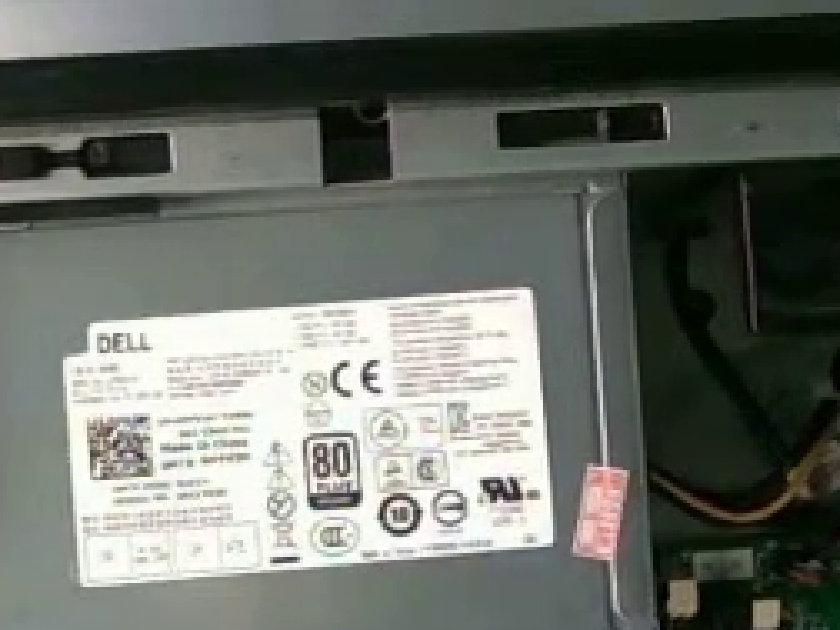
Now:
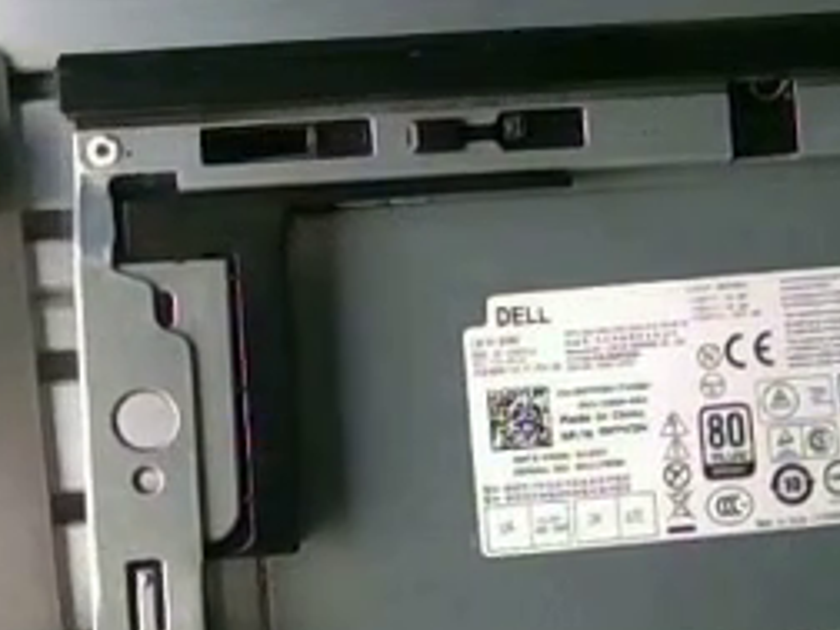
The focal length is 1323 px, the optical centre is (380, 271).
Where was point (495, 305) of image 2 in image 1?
[96, 332]
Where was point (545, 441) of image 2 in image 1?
[145, 470]
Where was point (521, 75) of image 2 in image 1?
[108, 100]
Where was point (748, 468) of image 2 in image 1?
[354, 498]
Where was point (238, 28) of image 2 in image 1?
[8, 42]
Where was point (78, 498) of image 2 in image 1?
out of view
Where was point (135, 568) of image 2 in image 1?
out of view
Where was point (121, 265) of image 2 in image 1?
out of view
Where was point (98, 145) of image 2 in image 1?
out of view
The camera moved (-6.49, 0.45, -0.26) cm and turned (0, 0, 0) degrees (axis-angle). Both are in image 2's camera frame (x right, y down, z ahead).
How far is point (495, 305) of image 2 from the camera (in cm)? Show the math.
Match in image 1: (96, 332)
Lens distortion: small
With the camera's turn undone = (96, 332) rotated by (0, 0, 0) degrees = (96, 332)
Shift in x = 96 − 495 = -399 px
Pixels from centre = 96 − 380 = -284 px
Depth = (focal length × move right − pixels from centre × move ahead) ÷ shift = (1323 × (-6.49) − (-284) × (-0.26)) ÷ (-399) = (-8586.27 − 73.84) ÷ (-399) = -8660.11 ÷ (-399) = 21.7 cm
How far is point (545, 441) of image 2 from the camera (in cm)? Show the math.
Match in image 1: (145, 470)
Lens distortion: small
With the camera's turn undone = (145, 470) rotated by (0, 0, 0) degrees = (145, 470)
Shift in x = 145 − 545 = -400 px
Pixels from centre = 145 − 380 = -235 px
Depth = (focal length × move right − pixels from centre × move ahead) ÷ shift = (1323 × (-6.49) − (-235) × (-0.26)) ÷ (-400) = (-8586.27 − 61.1) ÷ (-400) = -8647.37 ÷ (-400) = 21.6 cm
